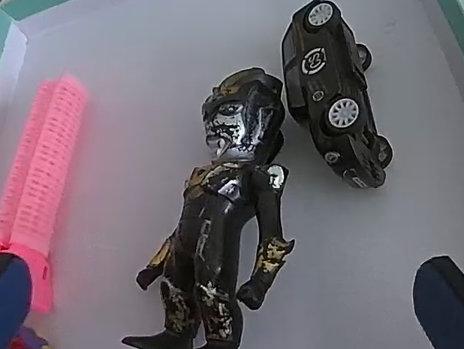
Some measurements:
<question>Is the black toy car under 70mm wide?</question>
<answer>yes</answer>
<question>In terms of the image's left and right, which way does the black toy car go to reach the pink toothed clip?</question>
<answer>left</answer>
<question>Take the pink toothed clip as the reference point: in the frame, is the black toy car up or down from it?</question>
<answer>up</answer>
